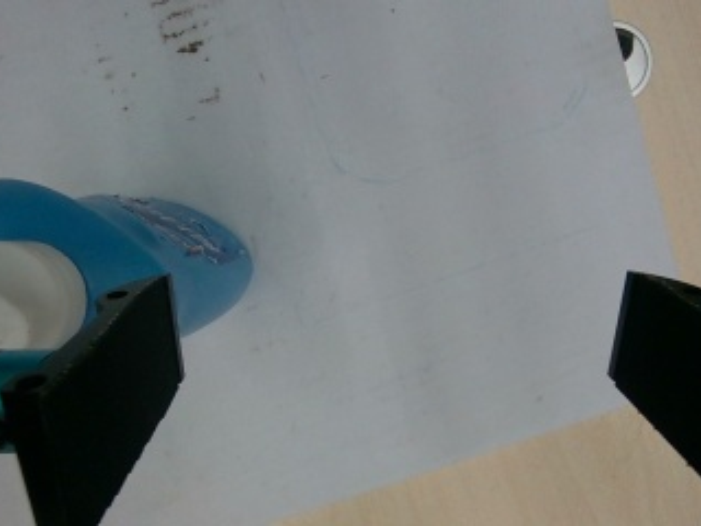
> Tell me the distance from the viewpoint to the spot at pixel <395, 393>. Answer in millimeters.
The spot at pixel <395, 393> sits about 320 millimeters away.
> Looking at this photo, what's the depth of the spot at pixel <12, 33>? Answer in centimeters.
Looks like 29.0 centimeters.
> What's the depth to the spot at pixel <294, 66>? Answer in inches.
Close to 11.9 inches.
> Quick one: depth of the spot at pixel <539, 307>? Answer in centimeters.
32.2 centimeters, roughly.
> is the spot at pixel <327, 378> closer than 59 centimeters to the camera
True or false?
True
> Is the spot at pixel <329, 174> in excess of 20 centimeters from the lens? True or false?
True
